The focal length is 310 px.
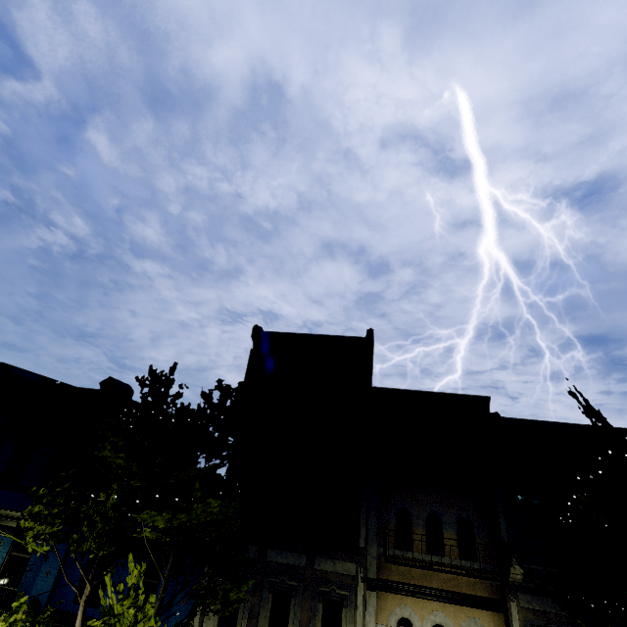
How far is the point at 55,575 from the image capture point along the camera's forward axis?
416 inches

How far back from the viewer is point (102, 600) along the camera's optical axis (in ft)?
24.3

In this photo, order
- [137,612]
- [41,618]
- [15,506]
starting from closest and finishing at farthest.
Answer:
[41,618] < [137,612] < [15,506]

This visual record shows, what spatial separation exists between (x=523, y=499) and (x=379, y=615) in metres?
5.83

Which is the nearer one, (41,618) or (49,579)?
(41,618)

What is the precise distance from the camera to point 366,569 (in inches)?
397

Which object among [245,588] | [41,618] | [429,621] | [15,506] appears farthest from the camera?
[15,506]

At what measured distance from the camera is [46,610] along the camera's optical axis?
6.22 metres

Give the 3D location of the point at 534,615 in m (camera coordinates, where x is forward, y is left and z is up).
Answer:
(8.85, -6.24, -8.53)

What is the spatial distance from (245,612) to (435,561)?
6188mm

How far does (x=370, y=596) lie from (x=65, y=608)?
10.0m

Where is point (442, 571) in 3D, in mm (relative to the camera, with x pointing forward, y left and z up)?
(8797, -3615, -7244)

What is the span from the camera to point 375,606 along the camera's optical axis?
374 inches

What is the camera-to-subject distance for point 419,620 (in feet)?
30.7

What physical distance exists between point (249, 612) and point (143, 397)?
750 cm

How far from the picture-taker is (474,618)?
30.3 ft

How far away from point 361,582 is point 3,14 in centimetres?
13506

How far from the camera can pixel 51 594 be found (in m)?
10.4

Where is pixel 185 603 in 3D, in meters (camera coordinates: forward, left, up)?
(9.80, 4.00, -9.08)

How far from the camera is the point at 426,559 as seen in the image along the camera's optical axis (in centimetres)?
994

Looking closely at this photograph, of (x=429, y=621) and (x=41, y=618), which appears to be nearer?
(x=41, y=618)

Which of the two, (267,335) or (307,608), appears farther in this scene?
(267,335)

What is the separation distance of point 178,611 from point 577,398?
42.8 feet
